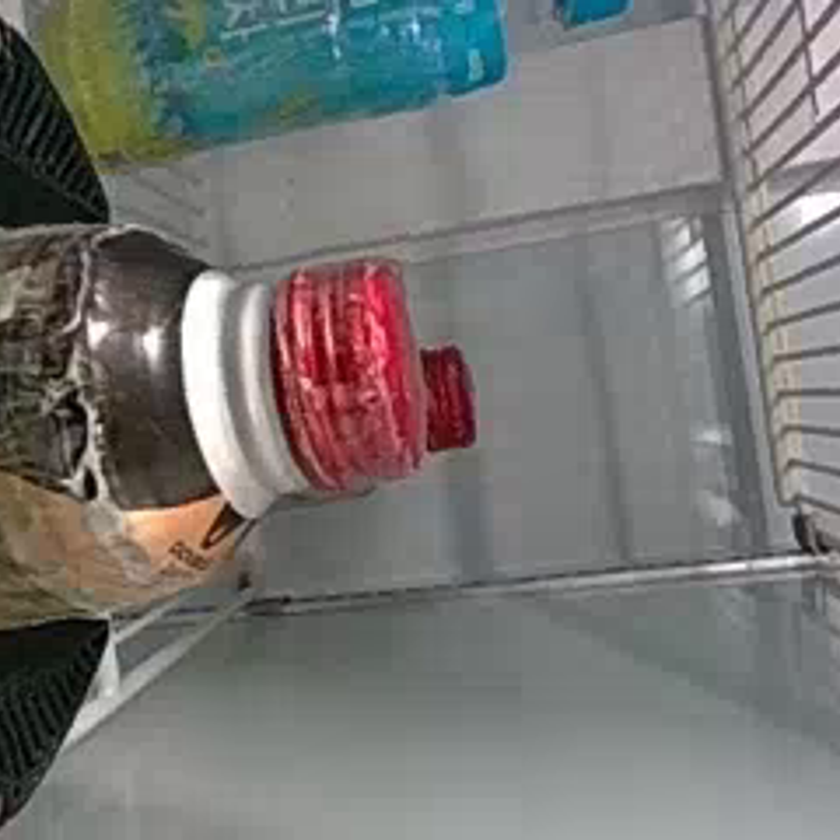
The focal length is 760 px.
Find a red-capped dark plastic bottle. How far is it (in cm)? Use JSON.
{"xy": [43, 404], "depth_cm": 10.9}
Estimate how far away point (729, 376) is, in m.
0.40
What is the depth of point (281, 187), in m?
0.42
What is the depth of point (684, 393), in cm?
40.4
